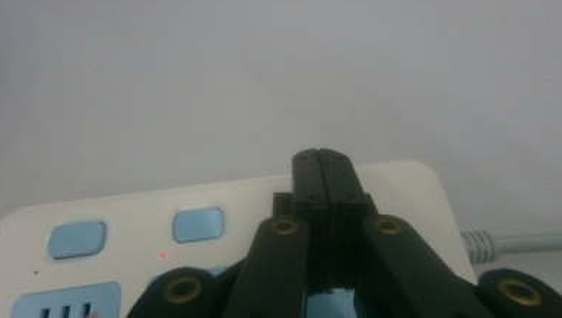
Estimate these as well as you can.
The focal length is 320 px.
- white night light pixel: Not in frame.
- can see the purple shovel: No.
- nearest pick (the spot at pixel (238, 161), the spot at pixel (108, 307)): spot at pixel (108, 307)
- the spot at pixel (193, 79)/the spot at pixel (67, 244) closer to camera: spot at pixel (67, 244)
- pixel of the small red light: (162, 256)
